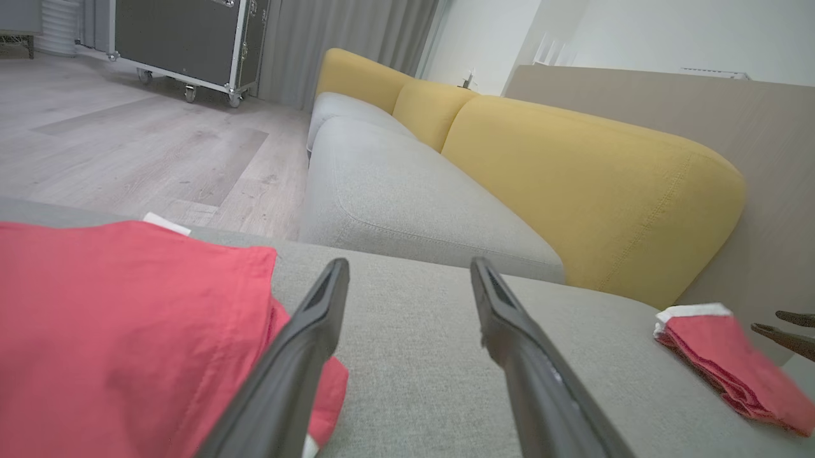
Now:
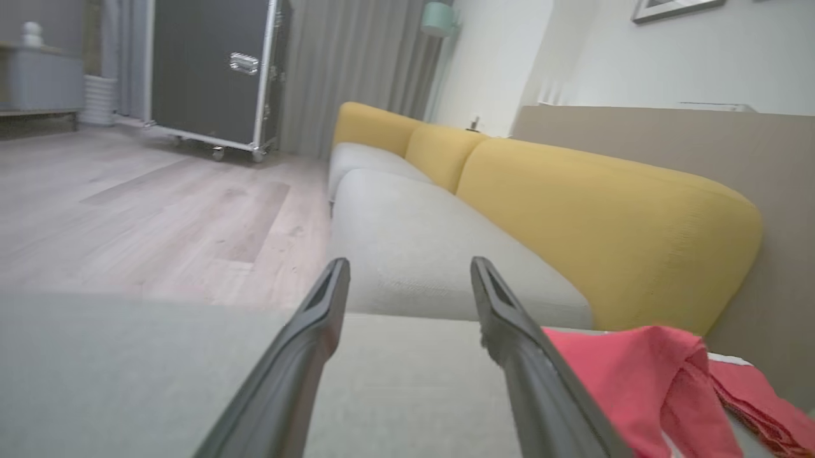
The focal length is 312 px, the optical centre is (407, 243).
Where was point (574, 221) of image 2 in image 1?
[557, 181]
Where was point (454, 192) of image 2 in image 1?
[440, 150]
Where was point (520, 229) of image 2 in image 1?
[502, 189]
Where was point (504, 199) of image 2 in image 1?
[489, 158]
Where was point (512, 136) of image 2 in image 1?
[505, 95]
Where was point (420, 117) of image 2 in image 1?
[411, 73]
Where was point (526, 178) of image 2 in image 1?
[514, 136]
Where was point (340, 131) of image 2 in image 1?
[324, 79]
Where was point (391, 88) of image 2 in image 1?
[382, 39]
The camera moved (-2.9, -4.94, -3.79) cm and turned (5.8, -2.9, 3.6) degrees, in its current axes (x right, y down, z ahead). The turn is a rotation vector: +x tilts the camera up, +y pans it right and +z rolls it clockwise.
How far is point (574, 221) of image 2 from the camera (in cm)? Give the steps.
In image 1: (557, 181)
Lens distortion: small
With the camera's turn undone = (557, 181) rotated by (-5.8, 2.9, -3.6) degrees = (571, 202)
Shift in y = 202 - 221 = -19 px
Pixels from centre = 202 - 243 = -41 px
Depth = (focal length · move down - pixels from centre · move ahead) / shift = (312 · (-4.94) - (-41) · (-3.79)) / (-19) = (-1541.28 - 155.39) / (-19) = -1696.67 / (-19) = 89.3 cm
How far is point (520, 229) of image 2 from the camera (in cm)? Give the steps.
In image 1: (502, 189)
Lens distortion: small
With the camera's turn undone = (502, 189) rotated by (-5.8, 2.9, -3.6) degrees = (516, 214)
Shift in y = 214 - 229 = -15 px
Pixels from centre = 214 - 243 = -29 px
Depth = (focal length · move down - pixels from centre · move ahead) / shift = (312 · (-4.94) - (-29) · (-3.79)) / (-15) = (-1541.28 - 109.91) / (-15) = -1651.19 / (-15) = 110.1 cm
